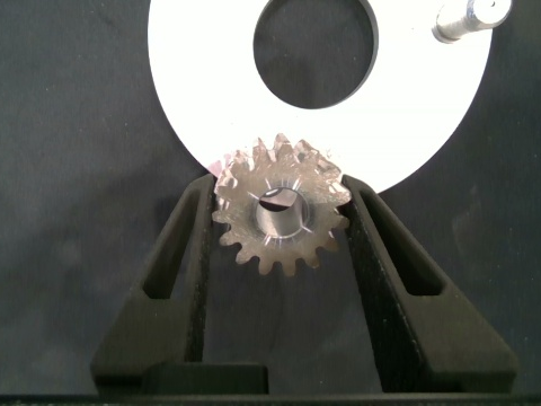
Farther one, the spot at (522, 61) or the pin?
That would be the spot at (522, 61).

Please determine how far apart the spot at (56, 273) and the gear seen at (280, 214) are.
I'd say 13.9 cm.

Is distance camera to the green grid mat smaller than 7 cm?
I don't see any green grid mat in this image.

